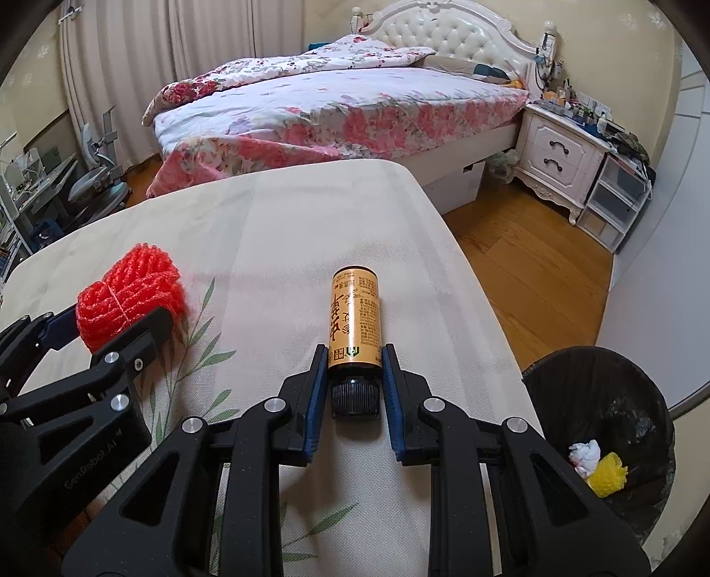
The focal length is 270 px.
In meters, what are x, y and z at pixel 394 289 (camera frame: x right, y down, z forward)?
(0.022, 0.002, 0.154)

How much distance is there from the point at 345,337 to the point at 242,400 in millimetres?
59

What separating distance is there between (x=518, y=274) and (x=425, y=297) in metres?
1.064

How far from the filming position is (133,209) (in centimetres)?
23.4

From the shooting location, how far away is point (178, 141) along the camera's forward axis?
1.534 feet

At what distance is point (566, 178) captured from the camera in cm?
112.3

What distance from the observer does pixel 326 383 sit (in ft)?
0.347

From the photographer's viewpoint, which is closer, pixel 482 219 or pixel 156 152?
pixel 482 219

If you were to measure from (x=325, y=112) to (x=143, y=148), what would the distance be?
2.531 meters

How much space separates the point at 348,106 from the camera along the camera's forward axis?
1.759 ft

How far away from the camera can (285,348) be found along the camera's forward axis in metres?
0.132

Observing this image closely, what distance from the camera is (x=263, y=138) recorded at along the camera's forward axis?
43.9 centimetres

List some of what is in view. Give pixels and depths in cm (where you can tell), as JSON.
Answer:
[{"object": "bottle", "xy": [355, 310], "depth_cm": 12.1}, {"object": "bin", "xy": [599, 400]}]

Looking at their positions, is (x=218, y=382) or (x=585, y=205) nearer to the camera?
(x=218, y=382)

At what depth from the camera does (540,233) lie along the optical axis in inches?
46.15

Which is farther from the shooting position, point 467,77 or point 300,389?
point 467,77

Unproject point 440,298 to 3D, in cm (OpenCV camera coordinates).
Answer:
(4.7, 0.7, 14.9)

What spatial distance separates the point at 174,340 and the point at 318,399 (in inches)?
4.15
